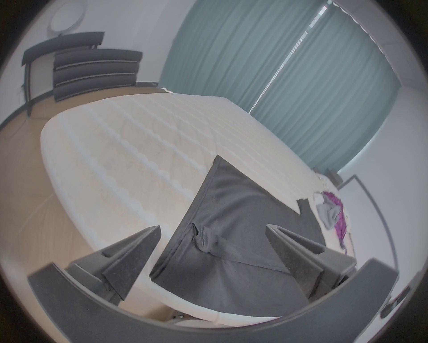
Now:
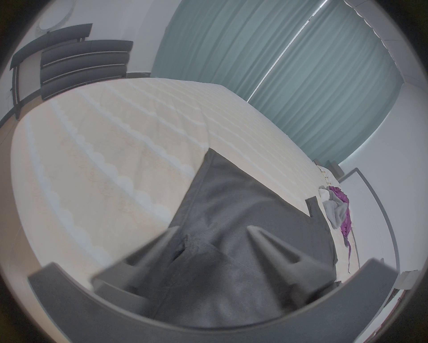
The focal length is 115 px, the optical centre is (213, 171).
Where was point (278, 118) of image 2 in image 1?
[279, 127]
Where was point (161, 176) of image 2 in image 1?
[186, 172]
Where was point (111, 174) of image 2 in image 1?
[153, 168]
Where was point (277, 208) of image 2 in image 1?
[268, 202]
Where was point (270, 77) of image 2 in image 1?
[270, 90]
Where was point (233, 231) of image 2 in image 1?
[233, 210]
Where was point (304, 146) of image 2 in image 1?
[303, 154]
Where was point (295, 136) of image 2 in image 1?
[295, 146]
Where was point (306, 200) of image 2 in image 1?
[297, 201]
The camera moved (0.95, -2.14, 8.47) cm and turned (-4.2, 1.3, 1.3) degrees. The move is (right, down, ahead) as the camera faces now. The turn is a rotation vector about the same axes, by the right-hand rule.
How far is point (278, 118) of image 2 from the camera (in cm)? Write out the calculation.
Match in image 1: (279, 127)
Lens distortion: too large to triangulate
Estimated depth: about 129.2 cm
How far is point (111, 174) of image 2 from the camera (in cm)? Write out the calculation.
Match in image 1: (153, 168)
Lens distortion: too large to triangulate
Estimated depth: about 11.4 cm
